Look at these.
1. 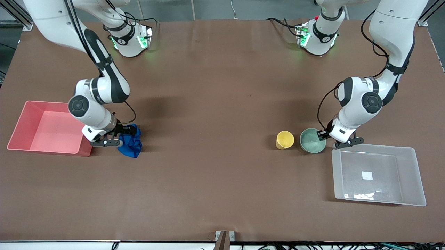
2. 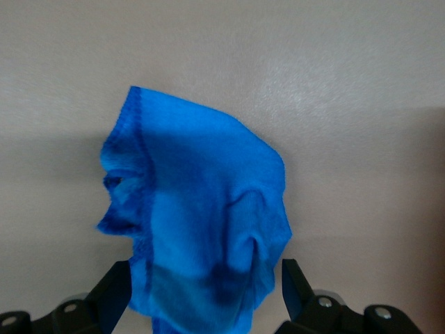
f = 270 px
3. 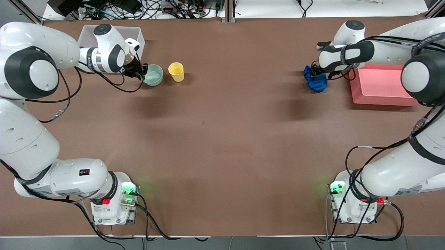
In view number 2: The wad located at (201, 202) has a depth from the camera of 15.6 cm.
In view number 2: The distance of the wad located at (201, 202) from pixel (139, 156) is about 4.5 cm.
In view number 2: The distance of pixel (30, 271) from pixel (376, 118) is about 25.9 cm.
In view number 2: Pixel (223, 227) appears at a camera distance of 15.6 cm.
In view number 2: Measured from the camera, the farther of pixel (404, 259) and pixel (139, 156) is pixel (404, 259).
